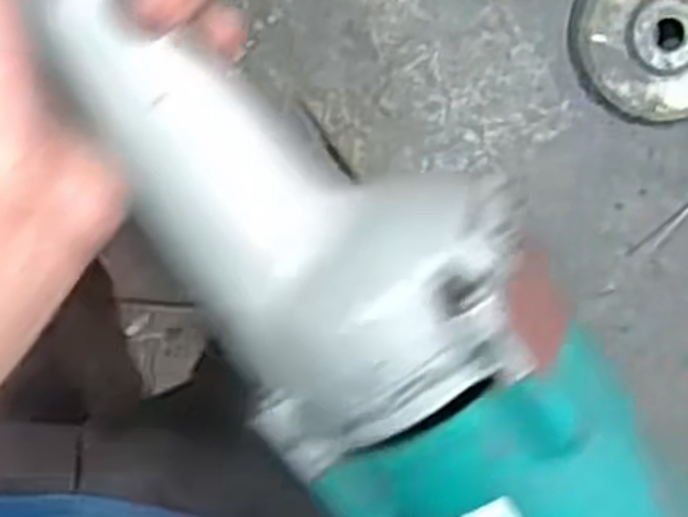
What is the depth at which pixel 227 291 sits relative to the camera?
28.8 centimetres

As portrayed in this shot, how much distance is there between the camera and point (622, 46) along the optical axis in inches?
19.46

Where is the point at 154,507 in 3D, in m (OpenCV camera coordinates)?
(-0.087, 0.115, 0.511)

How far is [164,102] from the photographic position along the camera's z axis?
276 millimetres

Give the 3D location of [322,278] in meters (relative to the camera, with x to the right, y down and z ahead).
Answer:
(-0.005, 0.005, 0.278)

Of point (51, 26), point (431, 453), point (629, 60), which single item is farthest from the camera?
point (629, 60)

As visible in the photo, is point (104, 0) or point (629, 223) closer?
point (104, 0)

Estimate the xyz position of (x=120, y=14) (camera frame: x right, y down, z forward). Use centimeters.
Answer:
(-5.6, -6.1, 26.9)

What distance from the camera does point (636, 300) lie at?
530 millimetres

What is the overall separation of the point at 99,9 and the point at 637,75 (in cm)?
30.6

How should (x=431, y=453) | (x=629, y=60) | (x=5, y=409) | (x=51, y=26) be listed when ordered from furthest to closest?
(x=5, y=409), (x=629, y=60), (x=431, y=453), (x=51, y=26)

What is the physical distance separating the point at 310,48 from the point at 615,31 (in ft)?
0.471

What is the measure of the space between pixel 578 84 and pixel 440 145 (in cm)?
7.2

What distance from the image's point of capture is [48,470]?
1.816 ft

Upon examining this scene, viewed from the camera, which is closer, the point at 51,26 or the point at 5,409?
the point at 51,26

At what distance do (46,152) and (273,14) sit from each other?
0.261 metres

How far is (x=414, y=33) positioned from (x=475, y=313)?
0.260 m

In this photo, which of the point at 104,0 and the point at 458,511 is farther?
the point at 458,511

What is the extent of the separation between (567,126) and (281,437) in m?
0.274

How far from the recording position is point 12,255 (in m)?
0.254

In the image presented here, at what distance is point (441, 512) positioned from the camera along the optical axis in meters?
0.300

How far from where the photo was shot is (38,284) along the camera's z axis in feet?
0.859

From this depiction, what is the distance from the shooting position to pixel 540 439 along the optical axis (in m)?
0.285
